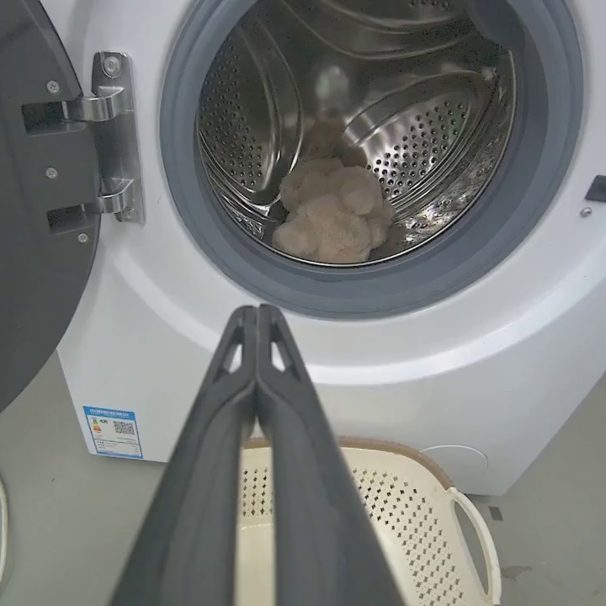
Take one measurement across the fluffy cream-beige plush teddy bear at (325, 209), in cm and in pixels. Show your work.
Real size: about 18.3 cm
Edges: (282, 201), (389, 223)
Apparent size = sqrt((389 - 282)^2 + (223 - 201)^2) = 109 px
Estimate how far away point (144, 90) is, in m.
0.33
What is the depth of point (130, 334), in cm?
44.8
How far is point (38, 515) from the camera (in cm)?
55.1
